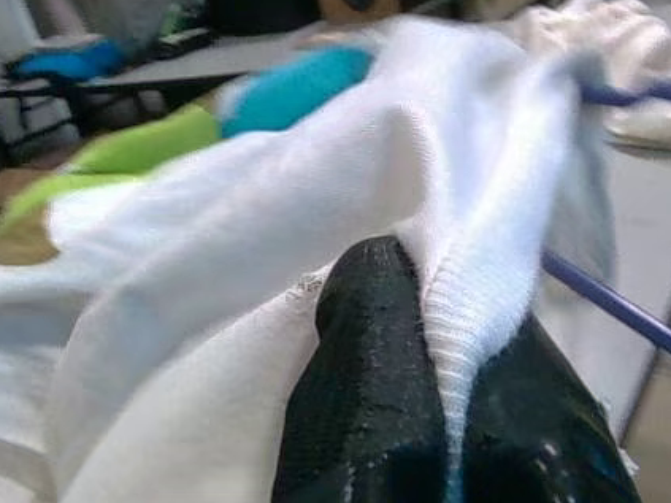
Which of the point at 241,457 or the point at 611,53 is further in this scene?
the point at 611,53

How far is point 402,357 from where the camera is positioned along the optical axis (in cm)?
6.4

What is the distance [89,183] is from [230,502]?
0.196 meters

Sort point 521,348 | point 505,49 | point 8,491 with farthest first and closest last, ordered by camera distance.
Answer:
point 8,491 > point 505,49 > point 521,348

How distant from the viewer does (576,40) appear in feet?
2.166

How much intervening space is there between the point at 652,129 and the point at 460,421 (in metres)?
0.577

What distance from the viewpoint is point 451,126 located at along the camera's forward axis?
0.321ft

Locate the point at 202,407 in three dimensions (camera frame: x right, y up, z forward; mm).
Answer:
(-21, -25, 105)

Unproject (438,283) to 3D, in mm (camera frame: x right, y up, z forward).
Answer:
(11, -3, 69)

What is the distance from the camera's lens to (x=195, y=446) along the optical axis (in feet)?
0.342

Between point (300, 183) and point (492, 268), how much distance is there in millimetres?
54

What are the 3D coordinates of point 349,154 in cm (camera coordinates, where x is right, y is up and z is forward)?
(0.3, 1.7, 11.2)

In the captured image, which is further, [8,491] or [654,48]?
[654,48]

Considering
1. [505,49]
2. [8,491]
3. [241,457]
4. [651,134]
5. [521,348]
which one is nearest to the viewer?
[521,348]

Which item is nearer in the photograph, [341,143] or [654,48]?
[341,143]

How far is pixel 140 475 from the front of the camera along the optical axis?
0.108 metres

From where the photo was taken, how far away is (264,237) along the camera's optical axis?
122 millimetres

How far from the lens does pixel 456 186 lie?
0.276 feet

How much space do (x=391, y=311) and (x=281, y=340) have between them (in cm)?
3.5

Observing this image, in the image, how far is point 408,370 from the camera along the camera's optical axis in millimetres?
63

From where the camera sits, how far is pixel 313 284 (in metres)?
0.097

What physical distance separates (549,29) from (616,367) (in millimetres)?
465
